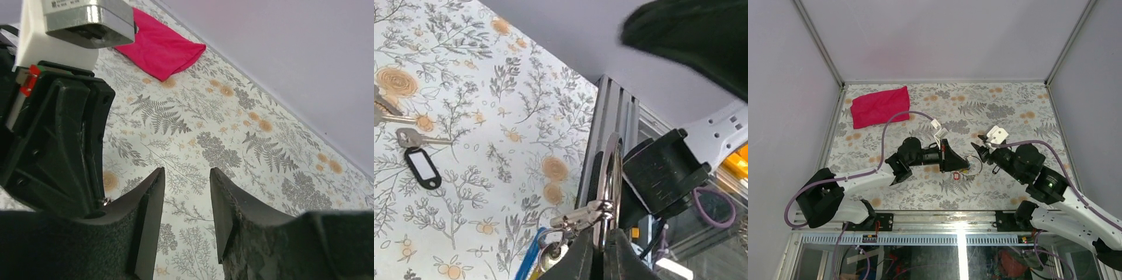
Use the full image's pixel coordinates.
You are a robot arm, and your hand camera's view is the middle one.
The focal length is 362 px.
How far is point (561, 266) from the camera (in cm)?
9.9
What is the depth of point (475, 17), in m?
0.53
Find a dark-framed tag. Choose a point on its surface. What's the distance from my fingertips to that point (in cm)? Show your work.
Where the fingertips would meet: pixel (597, 236), depth ≈ 14.9 cm
Dark-framed tag: pixel (422, 165), depth ≈ 35.3 cm
Forward = object depth − fingertip depth = 35.3 − 14.9 = 20.4 cm
Right of the fingertips ≈ -17.8 cm
Down from the fingertips ≈ -4.4 cm
Straight-line distance = √(forward² + right² + down²) = √(20.4² + (-17.8)² + (-4.4)²) = 27.4 cm
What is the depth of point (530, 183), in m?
0.44
